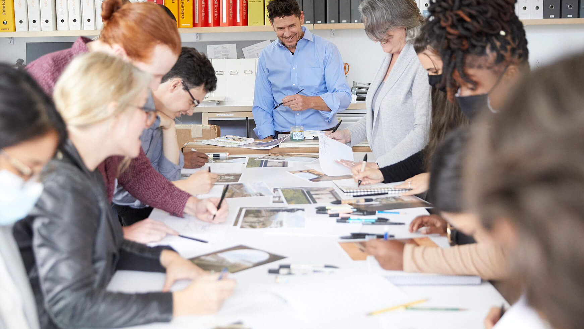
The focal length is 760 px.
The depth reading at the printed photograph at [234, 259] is 2.04 m.
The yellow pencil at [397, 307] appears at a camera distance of 1.74 m.
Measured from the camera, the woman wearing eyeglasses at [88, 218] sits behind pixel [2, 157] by 0.23 m.
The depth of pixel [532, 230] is 1.04 m.
